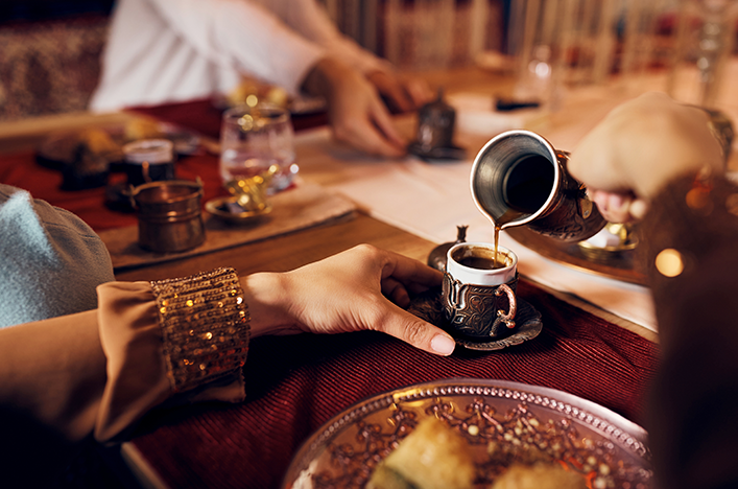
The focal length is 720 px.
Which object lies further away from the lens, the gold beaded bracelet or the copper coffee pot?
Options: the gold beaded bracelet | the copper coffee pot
the copper coffee pot
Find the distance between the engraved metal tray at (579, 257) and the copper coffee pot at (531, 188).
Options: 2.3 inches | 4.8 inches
4.8 inches
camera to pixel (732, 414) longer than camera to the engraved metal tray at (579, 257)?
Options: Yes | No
No
